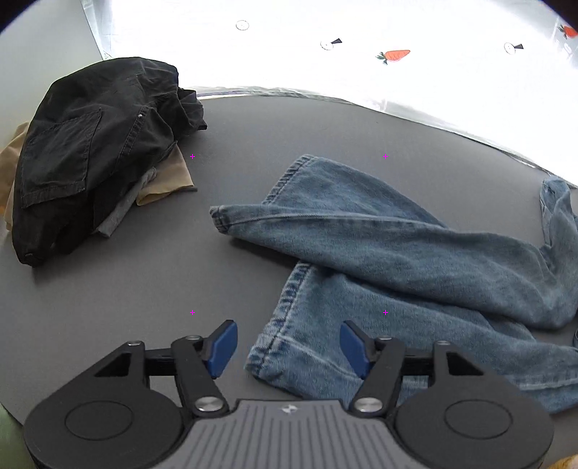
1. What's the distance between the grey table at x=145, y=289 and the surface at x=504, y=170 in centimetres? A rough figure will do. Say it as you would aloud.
seventy-four centimetres
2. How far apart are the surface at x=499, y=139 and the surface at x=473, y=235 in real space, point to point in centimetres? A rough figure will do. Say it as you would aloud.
forty-seven centimetres
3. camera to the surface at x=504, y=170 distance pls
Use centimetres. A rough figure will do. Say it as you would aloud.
forty-six centimetres
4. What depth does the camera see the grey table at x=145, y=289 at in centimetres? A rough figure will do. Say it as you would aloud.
twenty-seven centimetres
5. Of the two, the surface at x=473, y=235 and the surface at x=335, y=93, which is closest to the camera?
the surface at x=473, y=235
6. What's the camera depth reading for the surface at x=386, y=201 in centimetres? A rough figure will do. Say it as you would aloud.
thirty-two centimetres
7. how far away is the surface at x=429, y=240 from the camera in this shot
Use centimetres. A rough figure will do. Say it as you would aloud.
twenty-eight centimetres
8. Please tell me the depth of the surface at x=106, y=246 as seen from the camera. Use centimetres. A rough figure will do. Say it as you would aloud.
thirty centimetres
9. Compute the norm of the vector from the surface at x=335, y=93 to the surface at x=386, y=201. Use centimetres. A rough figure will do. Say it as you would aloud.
thirty-eight centimetres
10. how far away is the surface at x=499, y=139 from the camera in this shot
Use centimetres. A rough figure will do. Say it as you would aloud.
forty-nine centimetres
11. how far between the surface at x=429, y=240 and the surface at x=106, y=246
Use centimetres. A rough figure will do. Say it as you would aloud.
forty-one centimetres
